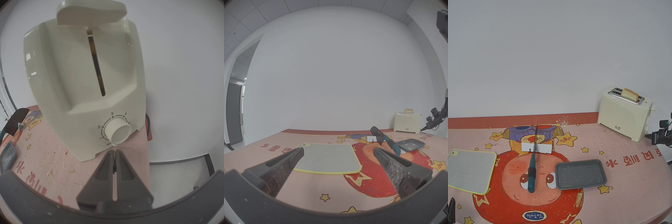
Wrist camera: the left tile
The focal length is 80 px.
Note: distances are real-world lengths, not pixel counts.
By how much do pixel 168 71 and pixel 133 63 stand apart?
0.22 m

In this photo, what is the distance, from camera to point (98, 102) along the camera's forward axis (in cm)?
7.1

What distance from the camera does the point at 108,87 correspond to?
0.07 metres

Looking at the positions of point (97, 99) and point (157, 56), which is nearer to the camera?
point (97, 99)

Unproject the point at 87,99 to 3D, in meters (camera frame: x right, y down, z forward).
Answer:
(-0.022, -0.011, 0.066)

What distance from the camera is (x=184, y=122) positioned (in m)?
0.28

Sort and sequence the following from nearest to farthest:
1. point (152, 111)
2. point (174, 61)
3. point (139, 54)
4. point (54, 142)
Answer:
point (139, 54), point (54, 142), point (174, 61), point (152, 111)

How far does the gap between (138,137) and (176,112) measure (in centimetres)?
28.9

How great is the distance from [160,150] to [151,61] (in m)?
0.56

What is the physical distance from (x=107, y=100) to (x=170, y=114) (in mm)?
342

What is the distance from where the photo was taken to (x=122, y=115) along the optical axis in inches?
3.41

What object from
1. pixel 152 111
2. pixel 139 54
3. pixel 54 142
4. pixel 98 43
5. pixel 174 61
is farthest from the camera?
pixel 152 111

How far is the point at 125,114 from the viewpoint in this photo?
8.9cm

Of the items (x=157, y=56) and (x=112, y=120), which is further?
(x=157, y=56)

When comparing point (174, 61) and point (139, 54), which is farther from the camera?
point (174, 61)

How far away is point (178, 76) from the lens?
0.19m

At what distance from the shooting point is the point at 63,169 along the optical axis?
0.09 metres

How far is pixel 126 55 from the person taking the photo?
69 millimetres

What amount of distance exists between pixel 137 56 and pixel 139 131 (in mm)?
115

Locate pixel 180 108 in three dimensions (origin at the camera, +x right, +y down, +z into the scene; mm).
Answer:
(294, -16, 254)

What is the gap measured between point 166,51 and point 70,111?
29.6 centimetres

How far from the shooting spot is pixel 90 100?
0.07 metres

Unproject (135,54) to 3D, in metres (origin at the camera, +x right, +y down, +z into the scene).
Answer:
(0.027, -0.067, 0.072)
